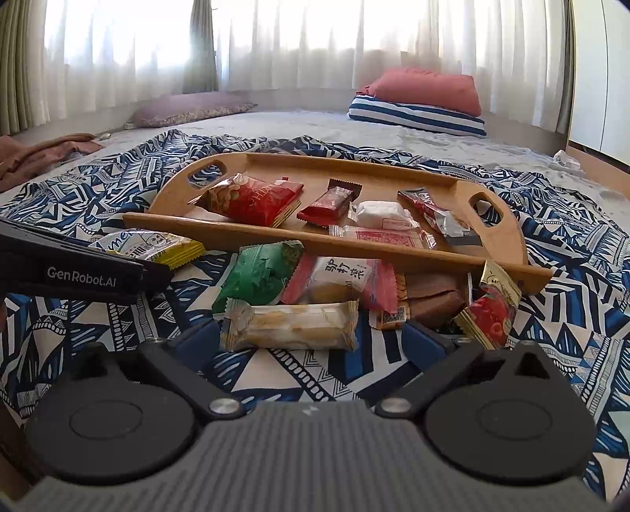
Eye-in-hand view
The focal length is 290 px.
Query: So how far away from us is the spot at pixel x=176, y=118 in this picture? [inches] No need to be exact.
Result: ~46in.
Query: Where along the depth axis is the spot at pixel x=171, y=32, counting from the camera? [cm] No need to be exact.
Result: ~124cm.
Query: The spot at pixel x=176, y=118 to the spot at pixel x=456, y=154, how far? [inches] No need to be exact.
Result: ~46in.
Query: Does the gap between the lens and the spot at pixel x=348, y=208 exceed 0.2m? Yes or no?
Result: Yes.
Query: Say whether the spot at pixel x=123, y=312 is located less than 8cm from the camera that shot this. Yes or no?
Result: No.
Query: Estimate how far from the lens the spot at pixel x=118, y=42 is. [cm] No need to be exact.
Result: ~95cm.
